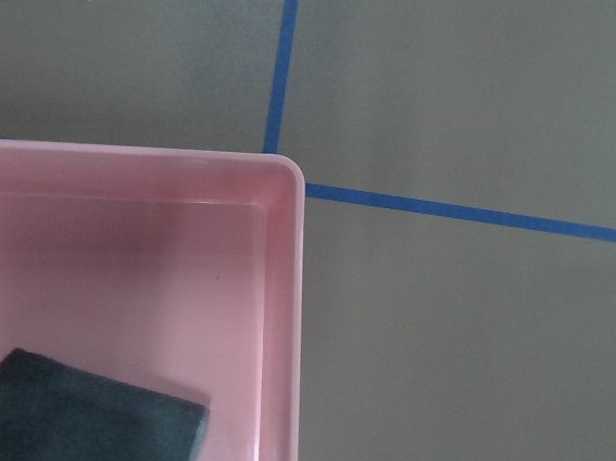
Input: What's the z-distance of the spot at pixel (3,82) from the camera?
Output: Looks like 0.331 m.
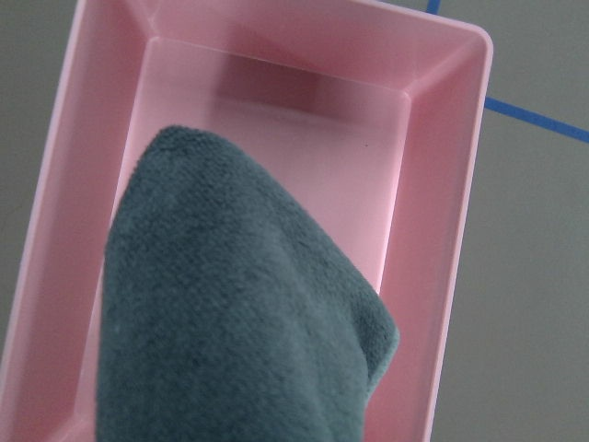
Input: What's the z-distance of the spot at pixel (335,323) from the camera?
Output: Looks like 0.148 m.
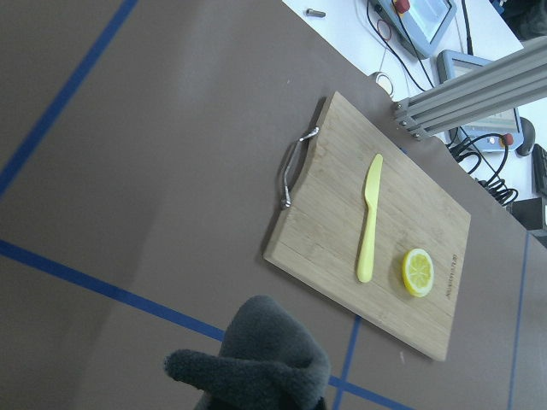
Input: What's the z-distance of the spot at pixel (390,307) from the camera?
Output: Looks like 0.505 m.
